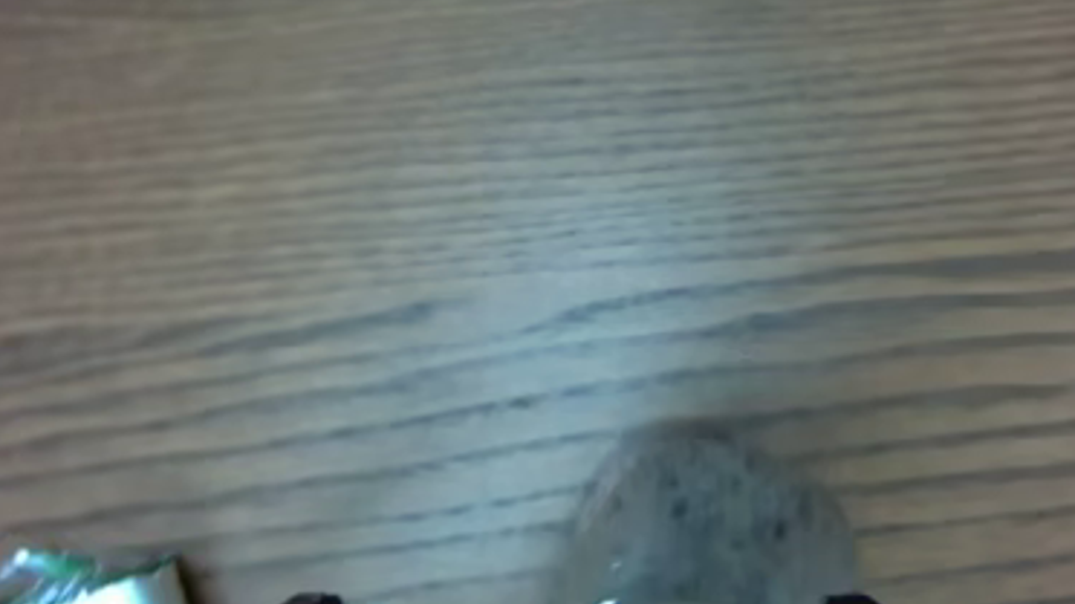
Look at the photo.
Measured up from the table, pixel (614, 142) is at 0.0 in.
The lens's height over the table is 9.0 in.
